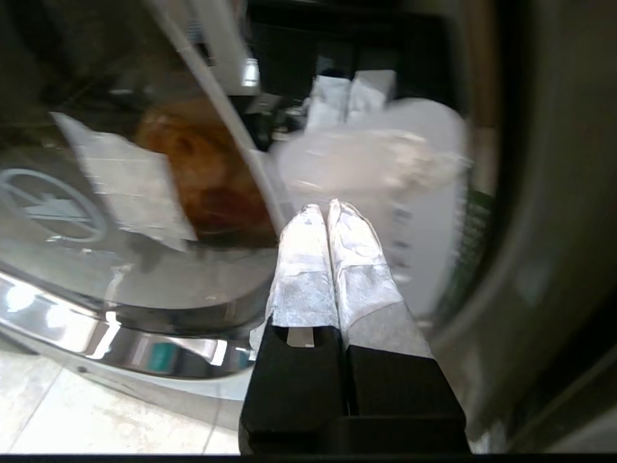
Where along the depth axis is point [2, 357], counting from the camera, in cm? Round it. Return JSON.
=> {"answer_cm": 86}
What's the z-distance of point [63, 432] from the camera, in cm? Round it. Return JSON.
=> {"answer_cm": 74}
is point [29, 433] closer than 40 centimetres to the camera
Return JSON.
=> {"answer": false}
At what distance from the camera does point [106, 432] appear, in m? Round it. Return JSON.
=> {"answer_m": 0.73}
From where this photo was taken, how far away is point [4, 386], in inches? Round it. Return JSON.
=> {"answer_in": 32}
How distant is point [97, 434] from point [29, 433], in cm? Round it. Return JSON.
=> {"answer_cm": 14}
